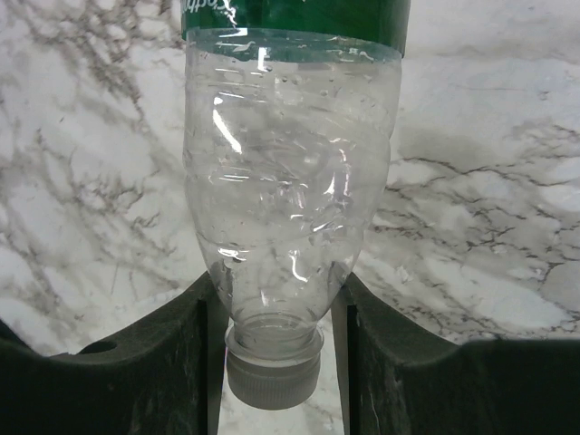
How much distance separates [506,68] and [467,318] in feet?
0.47

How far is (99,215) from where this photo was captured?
0.36 meters

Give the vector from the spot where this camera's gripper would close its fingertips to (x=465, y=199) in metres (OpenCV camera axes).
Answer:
(0.104, -0.030, 0.074)

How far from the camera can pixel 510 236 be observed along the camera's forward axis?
0.703ft

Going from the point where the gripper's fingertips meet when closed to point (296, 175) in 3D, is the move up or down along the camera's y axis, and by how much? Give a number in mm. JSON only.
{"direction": "up", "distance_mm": 29}

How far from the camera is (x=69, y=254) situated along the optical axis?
38.2 cm

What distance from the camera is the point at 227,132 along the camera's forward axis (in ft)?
0.29

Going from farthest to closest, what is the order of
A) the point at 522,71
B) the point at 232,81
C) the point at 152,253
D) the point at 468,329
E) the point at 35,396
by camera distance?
the point at 152,253
the point at 468,329
the point at 522,71
the point at 232,81
the point at 35,396

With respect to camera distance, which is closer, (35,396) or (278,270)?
(35,396)

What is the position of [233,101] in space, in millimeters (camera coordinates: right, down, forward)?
(-12, -25, 87)

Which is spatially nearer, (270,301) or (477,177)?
(270,301)

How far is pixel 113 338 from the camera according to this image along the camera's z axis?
7.8 centimetres

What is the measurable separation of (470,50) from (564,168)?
8.1 centimetres

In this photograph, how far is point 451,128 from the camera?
223 mm

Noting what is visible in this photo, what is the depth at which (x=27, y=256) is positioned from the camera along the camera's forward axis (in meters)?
0.41

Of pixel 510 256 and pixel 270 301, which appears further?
pixel 510 256

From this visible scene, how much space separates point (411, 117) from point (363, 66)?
159mm

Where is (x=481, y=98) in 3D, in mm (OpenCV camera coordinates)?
(107, -66, 215)

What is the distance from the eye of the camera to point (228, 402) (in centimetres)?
31.1

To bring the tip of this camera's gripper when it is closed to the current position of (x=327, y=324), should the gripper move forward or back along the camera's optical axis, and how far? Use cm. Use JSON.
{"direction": "forward", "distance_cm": 11.8}

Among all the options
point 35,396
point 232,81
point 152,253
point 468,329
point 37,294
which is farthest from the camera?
point 37,294

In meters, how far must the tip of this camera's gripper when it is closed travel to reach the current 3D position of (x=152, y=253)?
0.22

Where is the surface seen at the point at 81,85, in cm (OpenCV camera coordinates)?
(-18.7, -11.8, 35.5)

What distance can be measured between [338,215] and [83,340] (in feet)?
1.24

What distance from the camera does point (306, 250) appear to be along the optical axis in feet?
0.31

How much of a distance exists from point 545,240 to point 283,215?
0.593ft
